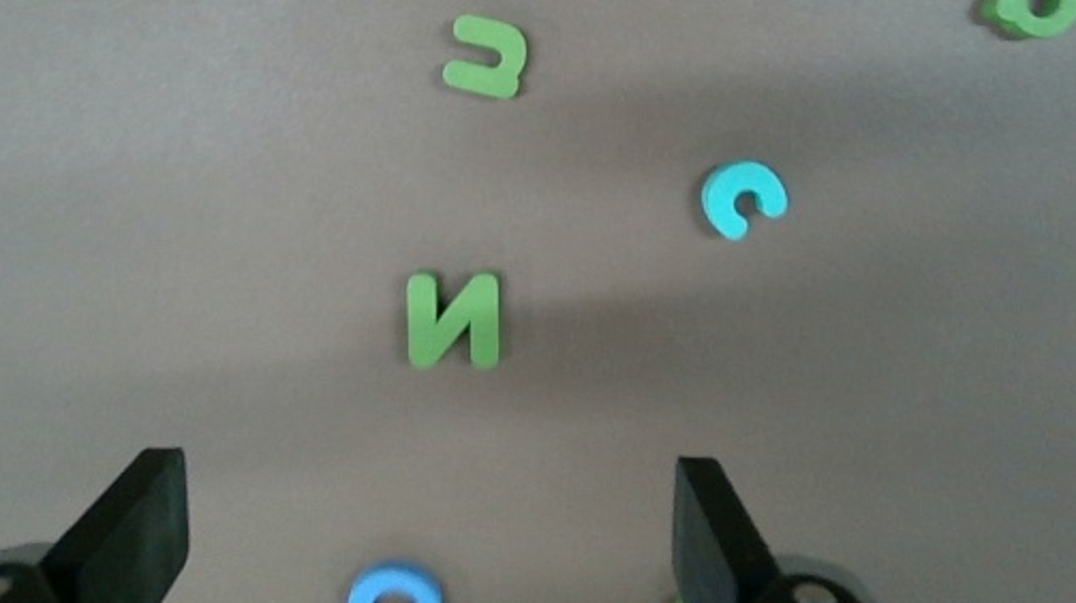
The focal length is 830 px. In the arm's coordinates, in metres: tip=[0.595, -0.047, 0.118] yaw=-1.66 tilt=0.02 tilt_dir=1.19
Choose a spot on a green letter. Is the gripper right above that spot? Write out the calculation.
Green letter: pixel (473, 313)
Where the gripper would land: (461, 340)
Gap right in the picture ≈ 0.004 m
Gap up in the picture ≈ 0.009 m
Picture right, in the arm's axes = (cos(yaw), sin(yaw)) = (cos(-1.66), sin(-1.66)) = (-0.089, -0.996)
Picture up, in the arm's axes = (-sin(yaw), cos(yaw)) = (0.996, -0.089)
Move = gap right × picture right + gap up × picture up = 0.004 × (-0.089, -0.996) + 0.009 × (0.996, -0.089) = (0.009, -0.005) m
Target = tip + move = (0.595, -0.047) + (0.009, -0.005) = (0.604, -0.052) m
Length of the move = √(0.009² + (-0.005)²) = 0.010 m
Lined up (within 0.02 m)? 0.010 < 0.02, so yes
